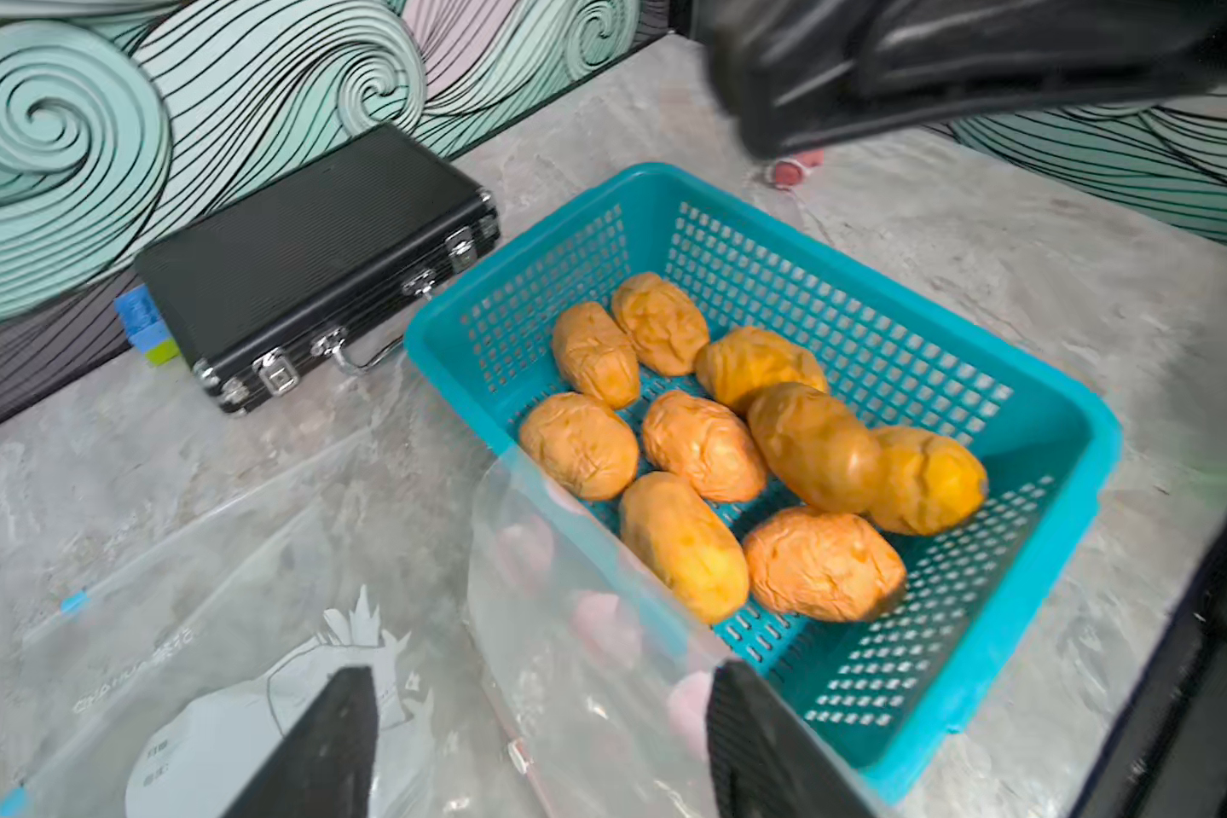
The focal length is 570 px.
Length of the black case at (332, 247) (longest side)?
Around 0.294 metres.
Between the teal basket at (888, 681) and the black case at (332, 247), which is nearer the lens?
The teal basket.
